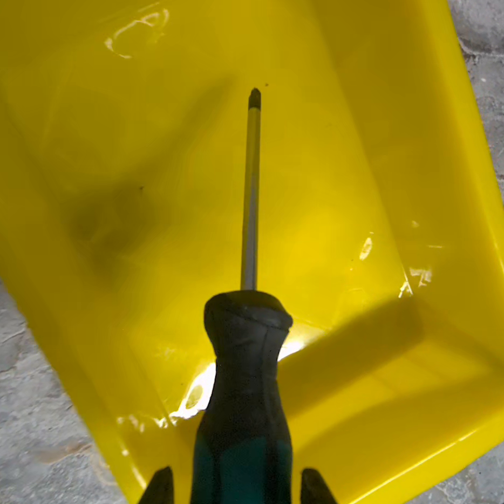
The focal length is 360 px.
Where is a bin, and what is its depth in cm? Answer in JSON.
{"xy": [79, 122], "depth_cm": 17.8}
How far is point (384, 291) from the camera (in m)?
0.215
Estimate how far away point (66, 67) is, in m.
0.174
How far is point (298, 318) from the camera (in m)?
0.209
